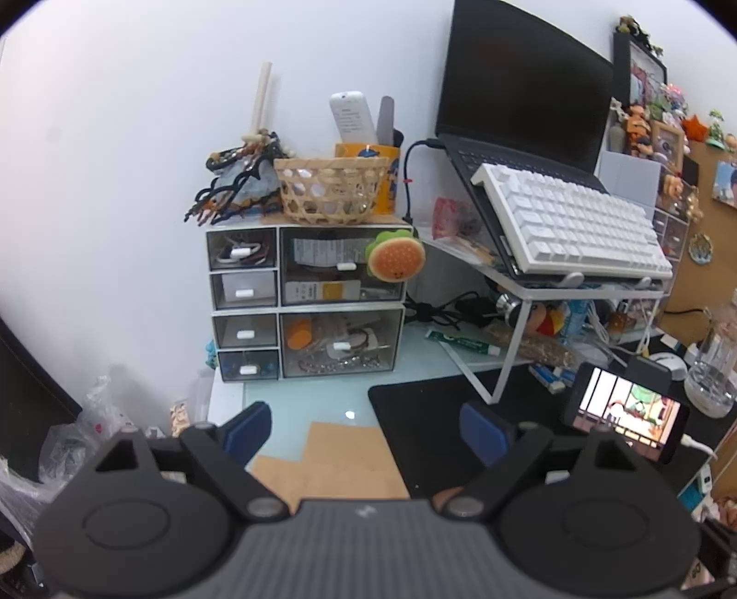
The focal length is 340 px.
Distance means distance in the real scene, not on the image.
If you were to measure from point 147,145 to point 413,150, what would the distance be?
384mm

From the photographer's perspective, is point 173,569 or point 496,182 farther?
point 496,182

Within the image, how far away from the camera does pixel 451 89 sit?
35.7cm

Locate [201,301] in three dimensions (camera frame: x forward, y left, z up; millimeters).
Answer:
(480, 254, 37)

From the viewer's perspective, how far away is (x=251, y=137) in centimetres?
33.4

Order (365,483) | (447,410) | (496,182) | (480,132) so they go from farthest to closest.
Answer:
(480,132), (447,410), (496,182), (365,483)

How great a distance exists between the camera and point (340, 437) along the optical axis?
323 millimetres

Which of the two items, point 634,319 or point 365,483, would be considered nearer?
point 365,483

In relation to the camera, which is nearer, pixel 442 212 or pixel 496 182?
pixel 496 182

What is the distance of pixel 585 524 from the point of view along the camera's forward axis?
0.04m

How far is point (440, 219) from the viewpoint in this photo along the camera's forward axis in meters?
0.38

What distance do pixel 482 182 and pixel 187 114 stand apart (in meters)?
0.39

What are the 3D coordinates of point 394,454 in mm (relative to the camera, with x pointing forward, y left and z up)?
(305, -26, -122)

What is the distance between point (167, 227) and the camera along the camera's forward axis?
41.6 centimetres

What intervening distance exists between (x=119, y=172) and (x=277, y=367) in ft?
1.21

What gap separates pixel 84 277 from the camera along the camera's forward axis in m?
0.40

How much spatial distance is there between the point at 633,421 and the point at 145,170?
693mm

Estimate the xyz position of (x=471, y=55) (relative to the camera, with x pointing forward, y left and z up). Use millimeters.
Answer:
(329, -139, 357)

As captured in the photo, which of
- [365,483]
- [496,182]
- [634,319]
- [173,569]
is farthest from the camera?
[634,319]

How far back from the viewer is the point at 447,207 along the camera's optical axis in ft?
1.27

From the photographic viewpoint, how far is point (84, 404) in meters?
0.40

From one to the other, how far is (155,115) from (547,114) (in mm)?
576

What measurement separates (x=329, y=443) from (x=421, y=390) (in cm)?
13.3
